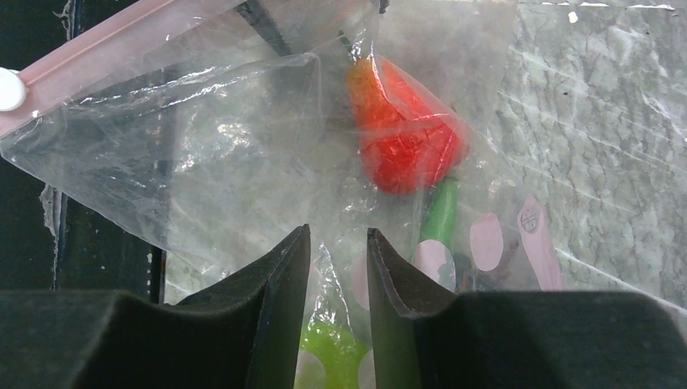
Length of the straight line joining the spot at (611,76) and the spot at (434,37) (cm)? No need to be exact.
11 cm
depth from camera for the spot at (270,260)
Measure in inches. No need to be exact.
4 in
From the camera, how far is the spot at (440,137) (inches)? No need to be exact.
7 in
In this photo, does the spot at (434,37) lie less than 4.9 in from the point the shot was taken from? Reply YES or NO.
NO
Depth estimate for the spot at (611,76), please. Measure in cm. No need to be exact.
22 cm
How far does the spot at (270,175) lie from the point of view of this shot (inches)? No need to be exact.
9 in
